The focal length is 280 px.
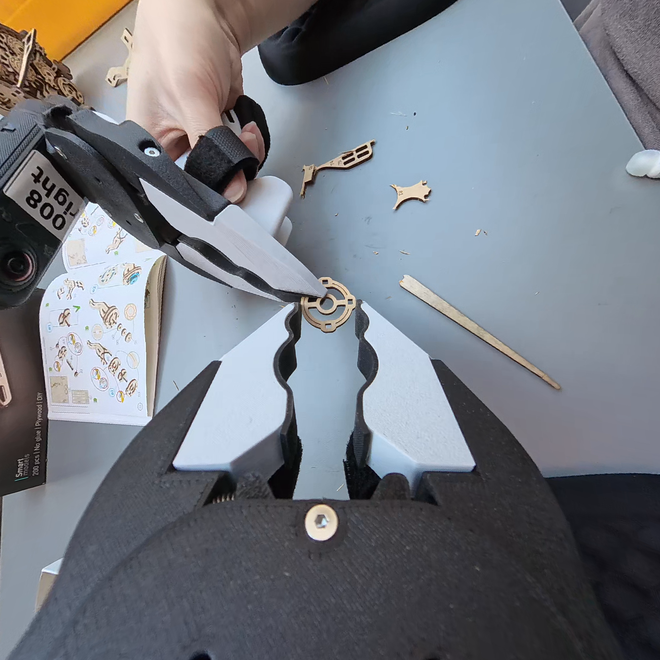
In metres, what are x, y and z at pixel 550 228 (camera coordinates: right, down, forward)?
(0.129, -0.059, 0.162)

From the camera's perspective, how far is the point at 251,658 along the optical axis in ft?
0.121

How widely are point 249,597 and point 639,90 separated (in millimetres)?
277

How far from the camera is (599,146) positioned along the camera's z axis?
6.31 inches

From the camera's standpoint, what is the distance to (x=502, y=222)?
171 millimetres

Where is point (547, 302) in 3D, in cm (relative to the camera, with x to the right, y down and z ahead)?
(12.3, -1.6, 15.7)

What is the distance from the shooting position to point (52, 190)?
0.496 ft

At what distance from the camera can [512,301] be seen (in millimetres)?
163

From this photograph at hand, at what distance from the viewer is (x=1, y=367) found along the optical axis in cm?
25.4

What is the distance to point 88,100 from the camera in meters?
0.341

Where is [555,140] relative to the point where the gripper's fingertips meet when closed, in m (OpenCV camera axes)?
(0.137, -0.101, 0.015)

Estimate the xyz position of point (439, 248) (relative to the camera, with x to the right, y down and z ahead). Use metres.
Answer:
(0.072, -0.053, 0.181)

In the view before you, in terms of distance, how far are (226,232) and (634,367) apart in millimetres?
214

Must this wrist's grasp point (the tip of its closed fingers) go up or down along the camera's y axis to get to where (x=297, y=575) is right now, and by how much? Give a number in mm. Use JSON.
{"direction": "down", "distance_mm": 53}

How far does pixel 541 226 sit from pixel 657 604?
0.180 metres

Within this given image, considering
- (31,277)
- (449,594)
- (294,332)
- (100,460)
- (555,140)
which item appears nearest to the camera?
(449,594)

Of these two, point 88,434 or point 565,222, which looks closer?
point 565,222

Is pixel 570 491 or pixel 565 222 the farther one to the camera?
pixel 565 222

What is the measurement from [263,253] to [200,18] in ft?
0.410

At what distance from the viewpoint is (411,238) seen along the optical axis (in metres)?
0.188

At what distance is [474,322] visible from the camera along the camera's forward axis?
164 millimetres

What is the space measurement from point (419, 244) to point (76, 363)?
12.65 inches

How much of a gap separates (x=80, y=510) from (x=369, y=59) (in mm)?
453

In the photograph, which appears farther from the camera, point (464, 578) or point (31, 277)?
point (31, 277)

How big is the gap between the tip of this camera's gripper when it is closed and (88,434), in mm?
270

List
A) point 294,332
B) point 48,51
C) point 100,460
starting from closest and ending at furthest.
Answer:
1. point 294,332
2. point 100,460
3. point 48,51

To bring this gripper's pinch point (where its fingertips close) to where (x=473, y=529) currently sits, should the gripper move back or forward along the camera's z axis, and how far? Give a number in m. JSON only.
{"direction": "back", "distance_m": 0.104}
